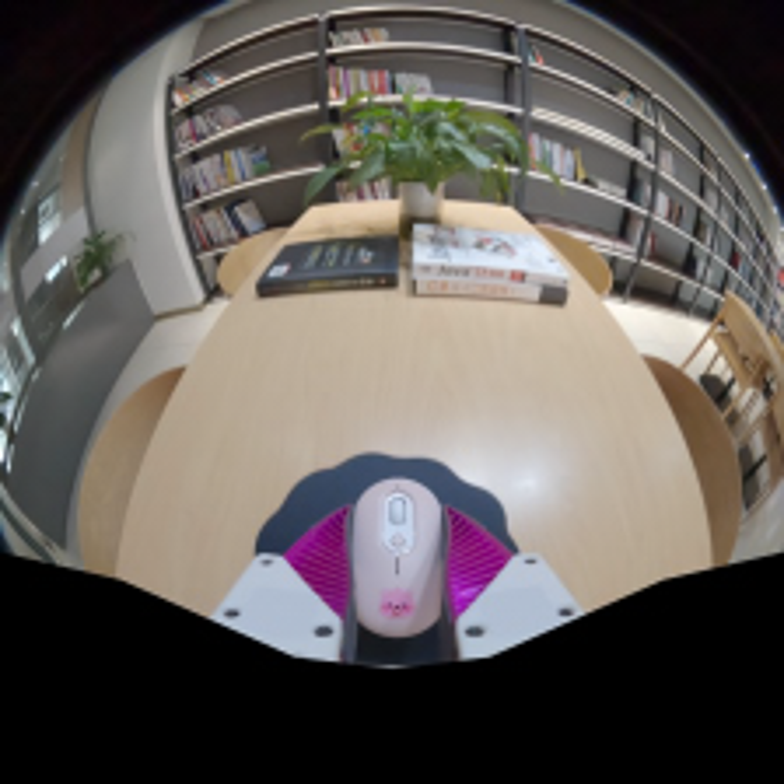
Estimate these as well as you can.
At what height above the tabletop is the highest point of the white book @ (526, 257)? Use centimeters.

5

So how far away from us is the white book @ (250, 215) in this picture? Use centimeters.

170

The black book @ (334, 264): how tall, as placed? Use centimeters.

3

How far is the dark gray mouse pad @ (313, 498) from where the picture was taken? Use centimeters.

25

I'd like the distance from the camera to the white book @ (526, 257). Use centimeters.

46

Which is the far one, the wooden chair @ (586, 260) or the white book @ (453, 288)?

wooden chair

